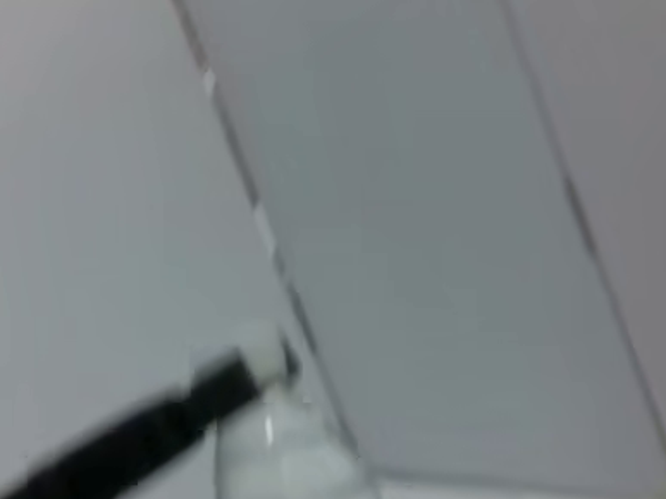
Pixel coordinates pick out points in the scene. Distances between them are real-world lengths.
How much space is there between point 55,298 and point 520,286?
40.2 cm

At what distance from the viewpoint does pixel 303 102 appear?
2.770 feet

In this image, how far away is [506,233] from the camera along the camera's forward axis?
69.2 centimetres

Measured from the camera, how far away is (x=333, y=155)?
83.4 cm

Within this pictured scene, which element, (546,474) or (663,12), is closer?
(663,12)

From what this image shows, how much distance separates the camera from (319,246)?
35.43 inches

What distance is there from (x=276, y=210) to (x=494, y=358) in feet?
0.920

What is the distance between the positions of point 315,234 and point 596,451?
1.038ft

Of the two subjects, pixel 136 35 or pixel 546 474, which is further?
pixel 136 35

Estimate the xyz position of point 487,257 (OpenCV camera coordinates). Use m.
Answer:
(0.106, 0.005, 0.716)

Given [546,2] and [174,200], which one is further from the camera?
[174,200]

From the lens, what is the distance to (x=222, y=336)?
94.6 centimetres

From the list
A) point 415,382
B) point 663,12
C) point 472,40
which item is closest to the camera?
point 663,12

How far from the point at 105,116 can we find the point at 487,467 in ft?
1.447

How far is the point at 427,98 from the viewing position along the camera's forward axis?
71.3cm

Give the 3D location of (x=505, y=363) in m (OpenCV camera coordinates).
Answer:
(0.122, 0.081, 0.741)

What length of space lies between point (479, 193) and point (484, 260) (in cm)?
5.0

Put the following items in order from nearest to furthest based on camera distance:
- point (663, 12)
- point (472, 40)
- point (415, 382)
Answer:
point (663, 12), point (472, 40), point (415, 382)

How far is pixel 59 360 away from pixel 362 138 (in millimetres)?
320

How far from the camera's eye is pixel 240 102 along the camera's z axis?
0.930m

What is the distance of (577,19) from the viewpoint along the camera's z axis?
58.4cm

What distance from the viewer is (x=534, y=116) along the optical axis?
63.5 centimetres

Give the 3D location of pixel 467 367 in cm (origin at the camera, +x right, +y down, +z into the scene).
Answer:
(10.1, 8.8, 78.1)
